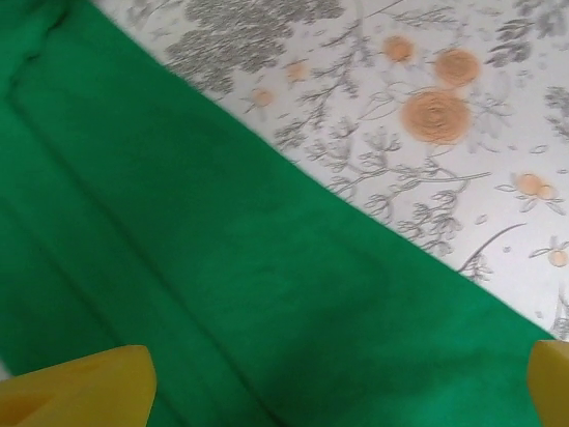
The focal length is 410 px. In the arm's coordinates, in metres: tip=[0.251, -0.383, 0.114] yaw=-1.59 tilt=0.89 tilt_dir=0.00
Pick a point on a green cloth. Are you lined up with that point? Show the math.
Green cloth: pixel (305, 335)
Spot straight below the gripper: (343, 381)
Gap right in the image ≈ -0.017 m
Gap up in the image ≈ 0.020 m
Image right, in the arm's axes = (cos(yaw), sin(yaw)) = (cos(-1.59), sin(-1.59)) = (-0.019, -1.000)
Image up, in the arm's axes = (-sin(yaw), cos(yaw)) = (1.000, -0.019)
Move = gap right · image right + gap up · image up = -0.017 · (-0.019, -1.000) + 0.020 · (1.000, -0.019) = (0.020, 0.017) m
New position = tip + move = (0.251, -0.383) + (0.020, 0.017) = (0.271, -0.366) m
Length of the move = √(0.020² + 0.017²) = 0.026 m
Lined up (within 0.02 m)? 0.026 ≥ 0.02, so no
